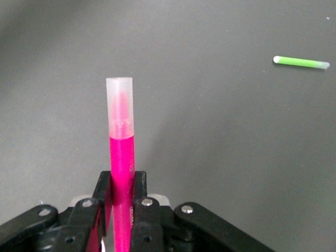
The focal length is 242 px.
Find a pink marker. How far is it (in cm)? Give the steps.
Position in the image: (121, 159)
Opposite edges: (110, 165), (135, 164)
Span in the image = sqrt((135 - 110)^2 + (165 - 164)^2) = 25 px
Real span: about 1.5 cm
Distance = focal length * real span / span in the image = 242 * 1.5 / 25 = 14.5 cm
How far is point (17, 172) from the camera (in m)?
0.43
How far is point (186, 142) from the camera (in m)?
0.48
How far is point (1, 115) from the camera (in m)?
0.45
